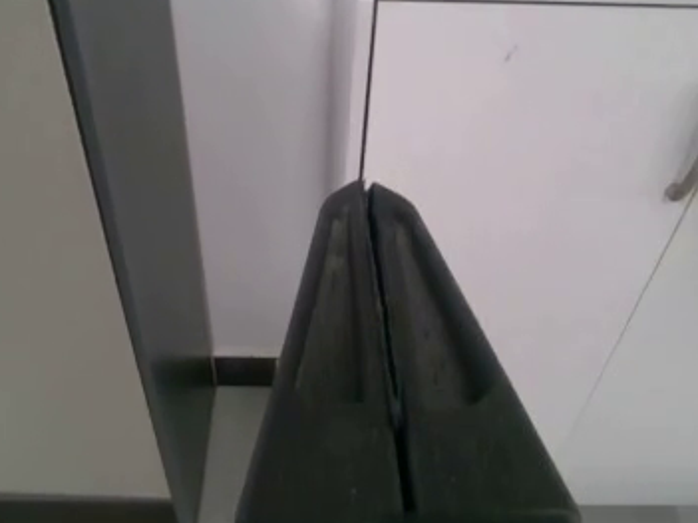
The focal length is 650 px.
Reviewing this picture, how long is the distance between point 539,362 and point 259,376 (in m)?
0.42

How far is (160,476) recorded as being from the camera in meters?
0.58

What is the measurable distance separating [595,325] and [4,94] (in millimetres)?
410

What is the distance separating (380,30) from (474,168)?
0.334 feet

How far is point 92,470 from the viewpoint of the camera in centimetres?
57.4

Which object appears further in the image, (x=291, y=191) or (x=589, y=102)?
(x=291, y=191)

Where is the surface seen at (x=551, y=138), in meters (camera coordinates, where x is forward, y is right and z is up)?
(0.370, 0.114, 0.070)

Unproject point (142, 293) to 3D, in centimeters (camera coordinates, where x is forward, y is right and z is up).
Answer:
(44.3, -14.3, -2.2)

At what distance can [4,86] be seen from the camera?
319 millimetres

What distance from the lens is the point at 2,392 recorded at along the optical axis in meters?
0.49

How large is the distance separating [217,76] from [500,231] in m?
0.27

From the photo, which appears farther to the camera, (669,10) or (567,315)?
(567,315)

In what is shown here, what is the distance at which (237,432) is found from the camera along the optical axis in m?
0.79

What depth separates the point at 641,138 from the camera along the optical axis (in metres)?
0.37

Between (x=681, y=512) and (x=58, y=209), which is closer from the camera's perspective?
(x=58, y=209)

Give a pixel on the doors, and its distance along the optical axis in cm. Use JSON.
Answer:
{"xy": [553, 207], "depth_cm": 40.3}

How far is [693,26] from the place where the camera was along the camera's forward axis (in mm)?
329

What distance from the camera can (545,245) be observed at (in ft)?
1.39
